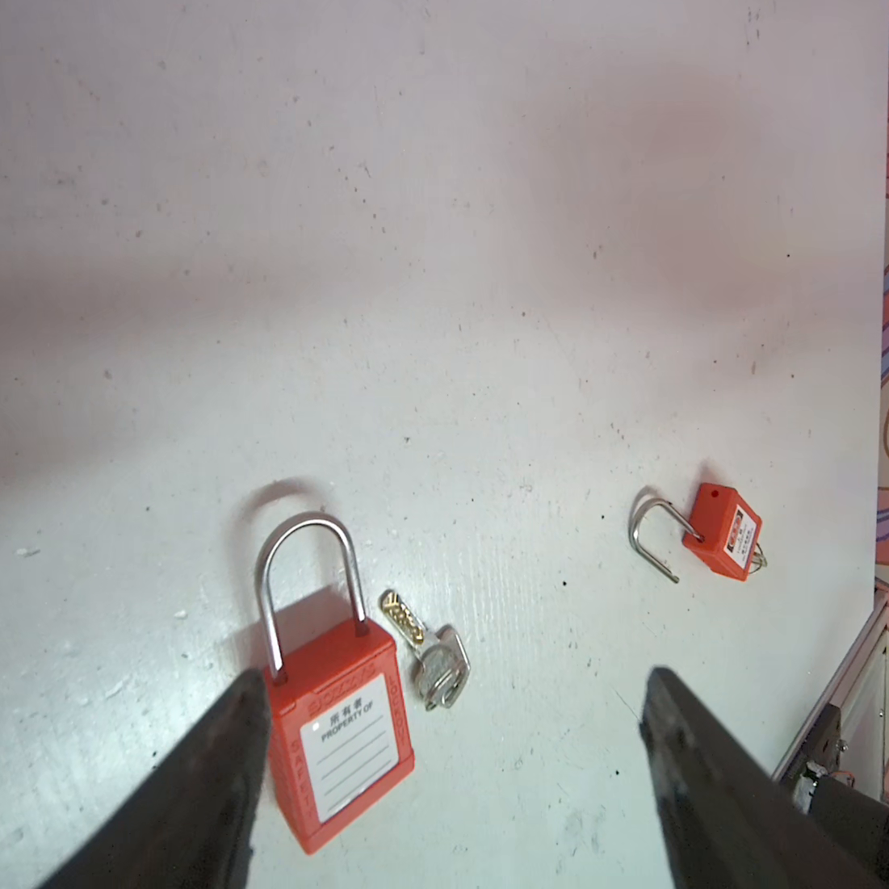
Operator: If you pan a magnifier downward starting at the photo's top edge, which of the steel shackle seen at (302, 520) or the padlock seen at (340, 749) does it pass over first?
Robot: the steel shackle
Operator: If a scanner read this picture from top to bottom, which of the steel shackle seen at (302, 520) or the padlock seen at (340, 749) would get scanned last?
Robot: the padlock
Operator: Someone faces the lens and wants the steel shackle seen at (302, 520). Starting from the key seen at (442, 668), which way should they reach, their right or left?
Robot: right
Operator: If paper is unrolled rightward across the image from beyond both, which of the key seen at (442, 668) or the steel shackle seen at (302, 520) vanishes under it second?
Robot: the key
